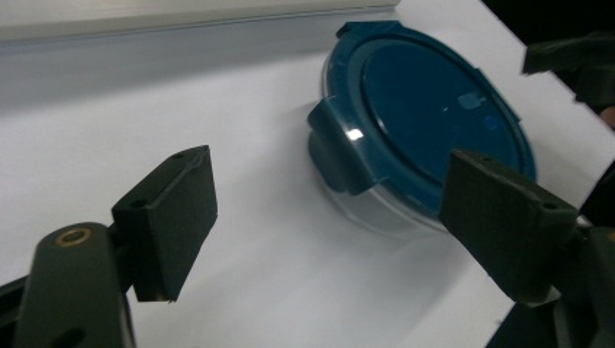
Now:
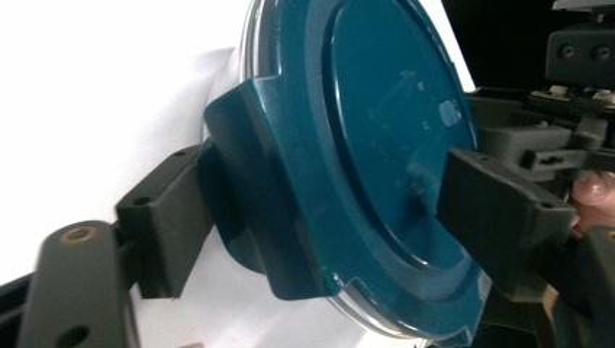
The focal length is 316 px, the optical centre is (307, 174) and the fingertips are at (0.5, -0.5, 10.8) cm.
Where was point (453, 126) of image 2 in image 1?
[476, 108]
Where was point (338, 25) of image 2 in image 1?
[365, 70]
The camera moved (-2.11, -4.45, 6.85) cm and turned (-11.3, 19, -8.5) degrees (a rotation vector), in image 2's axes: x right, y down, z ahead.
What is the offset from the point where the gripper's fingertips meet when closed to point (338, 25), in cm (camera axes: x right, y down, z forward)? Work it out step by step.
Same point in image 1: (365, 70)
Lens distortion: small
Without the rotation = (365, 70) rotated by (11.3, -19, 8.5) degrees = (281, 0)
Disparity in x = 281 − 338 = -57 px
Pixels from centre = 281 − 307 = -26 px
Depth = (focal length × move right − pixels from centre × move ahead) ÷ disparity = (316 × (-2.11) − (-26) × 6.85) ÷ (-57) = (-666.76 − (-178.1)) ÷ (-57) = -488.66 ÷ (-57) = 8.6 cm
Right of the camera = (x − centre x) × depth ÷ focal length = (338 − 307) × 8.6 ÷ 316 = 0.8 cm
Down from the camera = (y − centre y) × depth ÷ focal length = (25 − 174) × 8.6 ÷ 316 = -4.1 cm
Offset = (right, down, depth) − fingertips = (0.8, -4.1, 8.6) − (0.5, -0.5, 10.8) = (0.3, -3.6, -2.2) cm
If I closed now, would that point be between the fingertips? no
